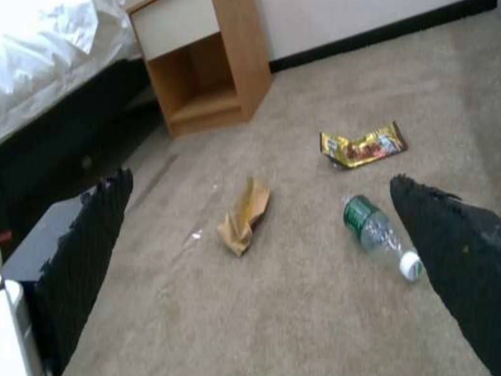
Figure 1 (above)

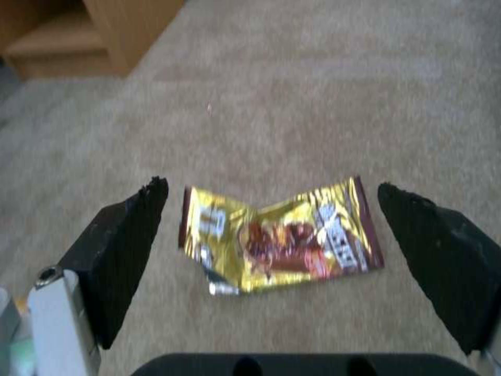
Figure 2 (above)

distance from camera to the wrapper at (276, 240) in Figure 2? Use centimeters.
27.0
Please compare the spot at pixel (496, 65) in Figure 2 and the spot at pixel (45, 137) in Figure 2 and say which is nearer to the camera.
spot at pixel (496, 65) in Figure 2
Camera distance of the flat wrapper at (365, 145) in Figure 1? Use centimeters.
78.9
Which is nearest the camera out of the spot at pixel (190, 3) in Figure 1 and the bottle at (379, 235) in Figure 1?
bottle at (379, 235) in Figure 1
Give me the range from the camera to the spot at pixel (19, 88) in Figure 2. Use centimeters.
70.1
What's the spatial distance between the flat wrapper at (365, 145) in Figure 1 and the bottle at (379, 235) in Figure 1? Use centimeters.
28.7
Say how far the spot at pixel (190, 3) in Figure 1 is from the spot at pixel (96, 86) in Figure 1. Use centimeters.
43.3
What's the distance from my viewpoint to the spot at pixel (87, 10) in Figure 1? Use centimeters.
97.6
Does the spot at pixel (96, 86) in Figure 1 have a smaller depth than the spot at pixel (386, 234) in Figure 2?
No.
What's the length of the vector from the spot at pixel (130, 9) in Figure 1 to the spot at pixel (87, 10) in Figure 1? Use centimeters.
21.3
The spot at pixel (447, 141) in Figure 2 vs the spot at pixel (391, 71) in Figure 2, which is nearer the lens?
spot at pixel (447, 141) in Figure 2
